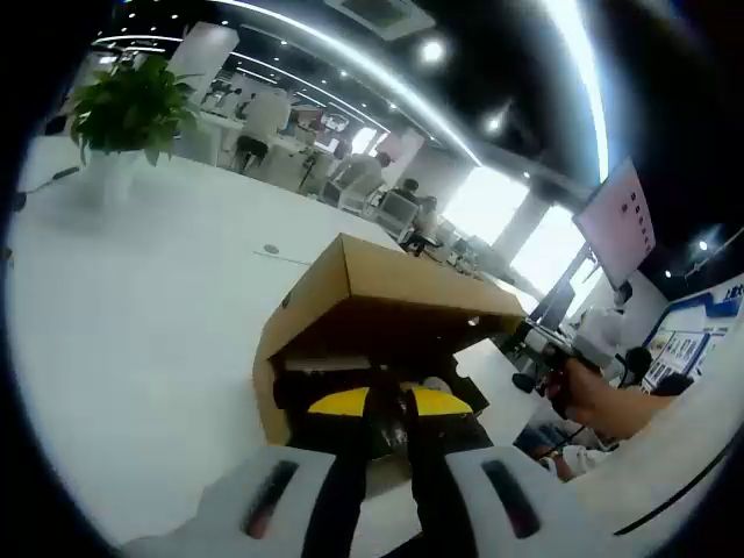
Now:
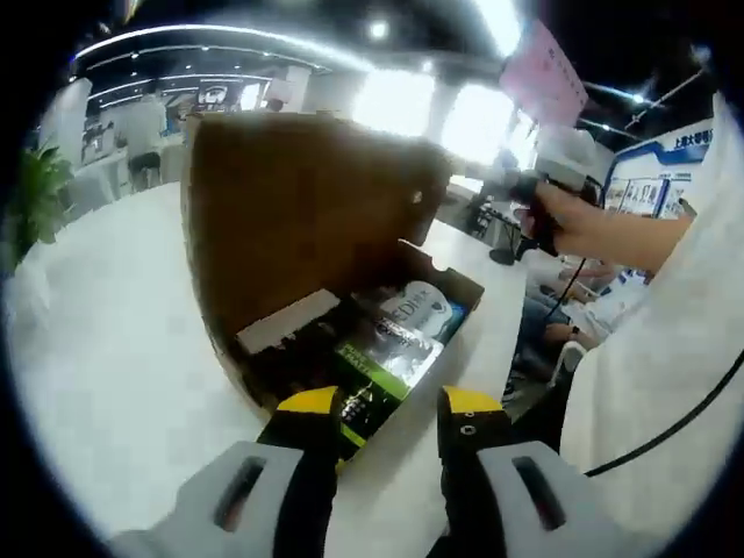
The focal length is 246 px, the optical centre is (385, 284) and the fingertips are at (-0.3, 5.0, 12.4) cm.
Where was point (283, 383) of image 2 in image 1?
[299, 402]
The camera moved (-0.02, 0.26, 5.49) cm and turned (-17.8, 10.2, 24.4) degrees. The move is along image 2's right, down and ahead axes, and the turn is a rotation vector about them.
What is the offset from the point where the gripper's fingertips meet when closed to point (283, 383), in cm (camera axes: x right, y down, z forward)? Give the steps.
Match in image 1: (299, 402)
Lens distortion: too large to triangulate
Depth by eye ≈ 17.0 cm
Right of the camera ≈ -8.0 cm
Down from the camera ≈ 7.8 cm
Offset = (right, down, depth) - fingertips = (-8.0, 7.8, 17.0) - (-0.3, 5.0, 12.4) = (-7.7, 2.8, 4.6) cm
Is that point where the fingertips would close? no
